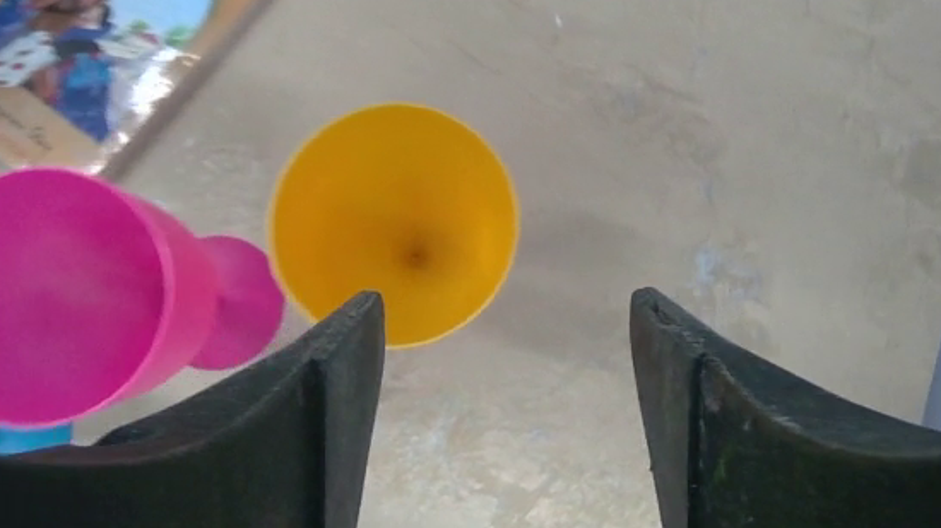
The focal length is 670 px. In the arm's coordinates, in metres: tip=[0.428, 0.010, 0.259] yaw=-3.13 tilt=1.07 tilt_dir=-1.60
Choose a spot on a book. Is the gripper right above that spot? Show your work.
Book: pixel (108, 16)
Where the gripper would land: (485, 317)
Offset right in the image ≈ -0.212 m
Offset up in the image ≈ 0.179 m
Image right, in the arm's axes = (cos(yaw), sin(yaw)) = (cos(-3.13), sin(-3.13)) = (-1.000, -0.012)
Image up, in the arm's axes = (-sin(yaw), cos(yaw)) = (0.012, -1.000)
Move = offset right × image right + offset up × image up = -0.212 × (-1.000, -0.012) + 0.179 × (0.012, -1.000) = (0.214, -0.176) m
New position = tip + move = (0.428, 0.010) + (0.214, -0.176) = (0.642, -0.166) m
Distance to move = √(0.214² + (-0.176)²) = 0.277 m
Lined up (within 0.02 m)? 0.277 ≥ 0.02, so no
